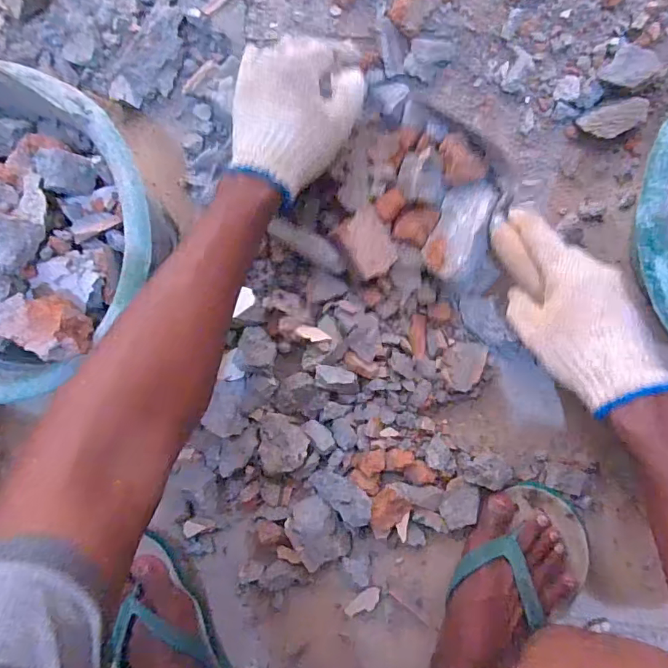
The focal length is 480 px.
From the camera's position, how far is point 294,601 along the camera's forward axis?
0.540 metres

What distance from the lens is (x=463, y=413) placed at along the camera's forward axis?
1.646 ft

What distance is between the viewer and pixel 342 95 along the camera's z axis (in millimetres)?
408

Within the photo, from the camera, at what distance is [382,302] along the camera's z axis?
0.491 meters

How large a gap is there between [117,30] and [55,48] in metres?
0.070

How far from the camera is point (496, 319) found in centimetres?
45.9

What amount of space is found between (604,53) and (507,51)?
0.090 metres

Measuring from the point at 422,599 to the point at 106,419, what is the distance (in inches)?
15.93

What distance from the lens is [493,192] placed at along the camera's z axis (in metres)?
0.426

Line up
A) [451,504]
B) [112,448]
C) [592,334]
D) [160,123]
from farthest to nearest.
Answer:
[160,123]
[451,504]
[592,334]
[112,448]

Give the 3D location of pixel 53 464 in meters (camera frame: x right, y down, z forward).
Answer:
(-0.146, 0.069, 0.260)

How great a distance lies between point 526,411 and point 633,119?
29.5cm

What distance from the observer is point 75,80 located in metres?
0.543

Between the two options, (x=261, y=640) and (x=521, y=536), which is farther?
(x=261, y=640)

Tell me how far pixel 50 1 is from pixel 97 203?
303mm

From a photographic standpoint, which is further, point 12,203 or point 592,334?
point 12,203

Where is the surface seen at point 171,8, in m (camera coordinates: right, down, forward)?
(-0.163, -0.331, 0.503)

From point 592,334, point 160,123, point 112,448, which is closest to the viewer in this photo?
point 112,448

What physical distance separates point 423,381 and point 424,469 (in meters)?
0.092

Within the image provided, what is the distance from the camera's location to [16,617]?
198 millimetres

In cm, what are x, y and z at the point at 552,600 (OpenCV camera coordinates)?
(21.7, 26.4, 45.4)

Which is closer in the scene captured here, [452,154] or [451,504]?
[452,154]

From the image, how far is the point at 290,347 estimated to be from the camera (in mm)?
521
